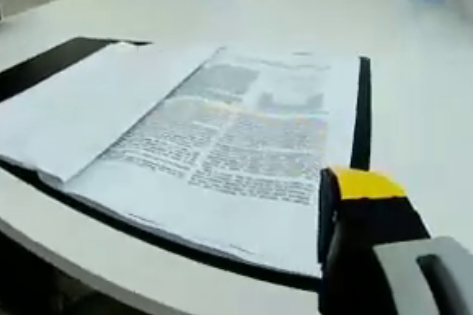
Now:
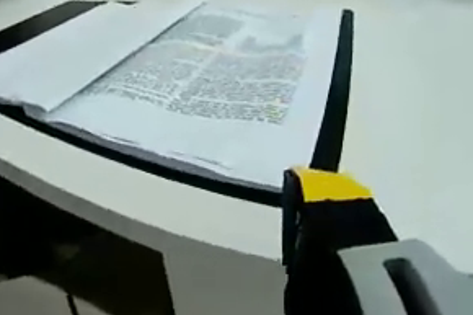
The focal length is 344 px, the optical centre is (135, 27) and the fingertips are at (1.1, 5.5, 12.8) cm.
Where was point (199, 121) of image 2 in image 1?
[224, 199]
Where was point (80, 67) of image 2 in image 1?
[95, 126]
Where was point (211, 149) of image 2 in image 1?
[239, 233]
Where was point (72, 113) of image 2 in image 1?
[90, 184]
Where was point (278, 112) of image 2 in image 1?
[304, 190]
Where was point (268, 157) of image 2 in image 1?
[296, 241]
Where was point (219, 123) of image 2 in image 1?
[244, 201]
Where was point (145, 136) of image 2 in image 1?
[169, 216]
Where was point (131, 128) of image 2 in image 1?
[153, 206]
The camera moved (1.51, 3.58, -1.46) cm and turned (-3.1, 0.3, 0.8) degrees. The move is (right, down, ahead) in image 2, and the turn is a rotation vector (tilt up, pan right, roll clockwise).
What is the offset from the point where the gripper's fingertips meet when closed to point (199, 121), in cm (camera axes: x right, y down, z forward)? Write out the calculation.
Same point in image 1: (224, 199)
Lens distortion: too large to triangulate
Depth by eye ≈ 20.9 cm
Right of the camera ≈ 4.1 cm
Down from the camera ≈ 6.0 cm
Offset = (right, down, depth) − fingertips = (4.1, 6.0, 20.9) − (1.1, 5.5, 12.8) = (3.0, 0.5, 8.1) cm
Between the fingers? no
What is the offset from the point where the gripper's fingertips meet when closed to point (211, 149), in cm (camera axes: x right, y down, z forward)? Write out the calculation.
Same point in image 1: (239, 233)
Lens distortion: too large to triangulate
Depth by eye ≈ 18.0 cm
Right of the camera ≈ 4.2 cm
Down from the camera ≈ 6.8 cm
Offset = (right, down, depth) − fingertips = (4.2, 6.8, 18.0) − (1.1, 5.5, 12.8) = (3.1, 1.3, 5.2) cm
Between the fingers? no
